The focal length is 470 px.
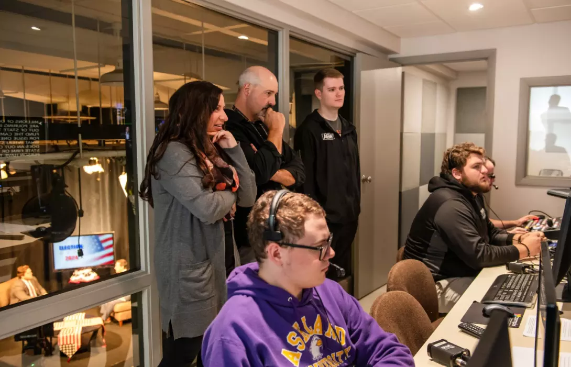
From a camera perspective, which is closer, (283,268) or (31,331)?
(283,268)

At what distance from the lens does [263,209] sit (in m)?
1.35

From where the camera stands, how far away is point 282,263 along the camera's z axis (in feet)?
4.33

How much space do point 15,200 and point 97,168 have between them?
399 mm

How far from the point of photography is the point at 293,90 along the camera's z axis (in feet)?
11.4

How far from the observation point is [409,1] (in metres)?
3.21

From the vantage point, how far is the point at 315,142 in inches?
126

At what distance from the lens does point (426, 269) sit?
2.27m

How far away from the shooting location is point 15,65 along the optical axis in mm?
1838

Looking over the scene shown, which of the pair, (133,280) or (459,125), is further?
(459,125)

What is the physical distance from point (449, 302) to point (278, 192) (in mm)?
1568

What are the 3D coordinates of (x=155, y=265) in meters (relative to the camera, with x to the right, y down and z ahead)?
(-0.55, 0.34, 1.99)

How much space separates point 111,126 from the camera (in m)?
2.19

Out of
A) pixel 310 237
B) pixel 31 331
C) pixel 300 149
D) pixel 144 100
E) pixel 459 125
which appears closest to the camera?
pixel 310 237

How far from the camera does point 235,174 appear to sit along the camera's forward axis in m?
2.03

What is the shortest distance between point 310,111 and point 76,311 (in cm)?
231

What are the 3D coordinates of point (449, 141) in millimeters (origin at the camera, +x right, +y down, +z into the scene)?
(2462, -630, 7086)

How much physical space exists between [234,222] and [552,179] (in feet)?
9.71

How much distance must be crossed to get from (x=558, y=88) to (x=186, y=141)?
3.39 metres

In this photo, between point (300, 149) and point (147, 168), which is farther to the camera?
point (300, 149)

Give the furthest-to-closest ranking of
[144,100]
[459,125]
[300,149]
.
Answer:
[459,125], [300,149], [144,100]

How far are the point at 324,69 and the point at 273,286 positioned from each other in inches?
90.0

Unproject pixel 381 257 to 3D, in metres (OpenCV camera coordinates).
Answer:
(0.90, 0.70, 4.43)
